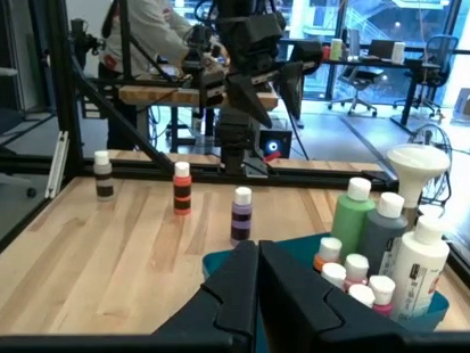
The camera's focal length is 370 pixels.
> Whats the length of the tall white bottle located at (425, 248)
Roughly 11.7 centimetres at its longest.
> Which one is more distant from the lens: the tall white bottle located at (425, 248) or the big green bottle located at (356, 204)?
That would be the big green bottle.
